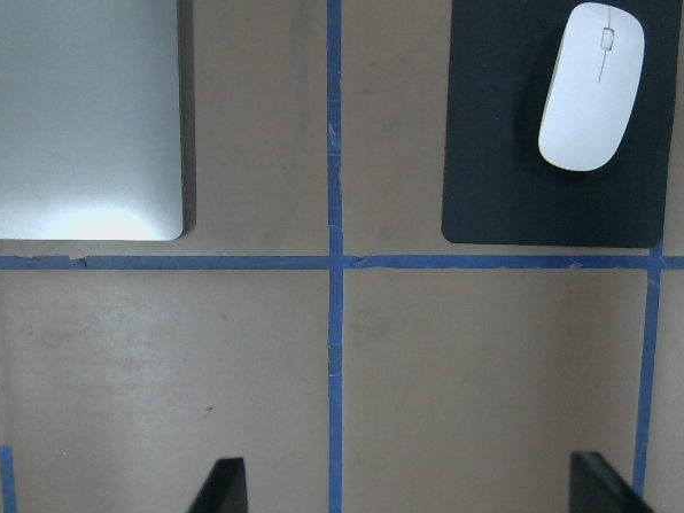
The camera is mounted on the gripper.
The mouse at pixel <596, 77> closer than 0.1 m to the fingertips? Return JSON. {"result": false}
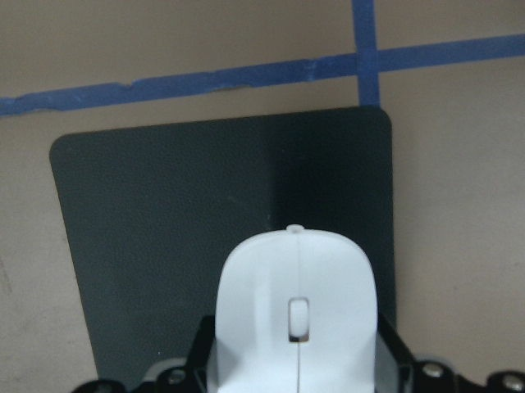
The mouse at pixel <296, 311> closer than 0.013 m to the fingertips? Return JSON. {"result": false}
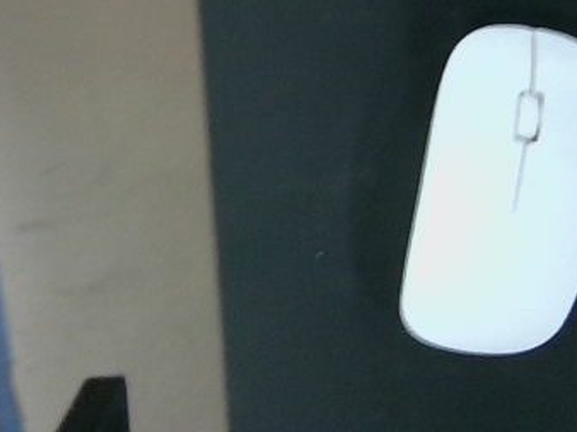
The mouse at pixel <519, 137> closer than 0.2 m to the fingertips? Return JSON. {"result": true}
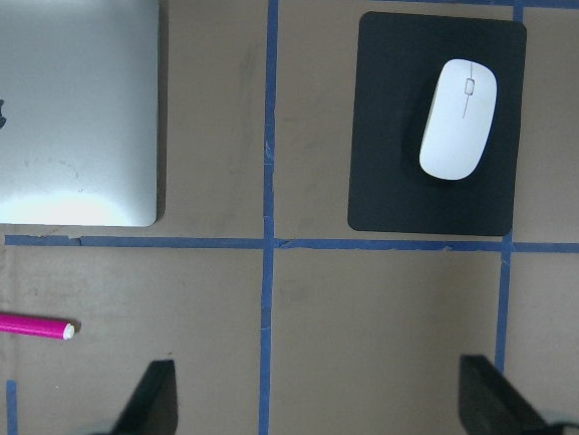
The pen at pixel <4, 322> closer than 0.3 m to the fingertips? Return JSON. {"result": false}
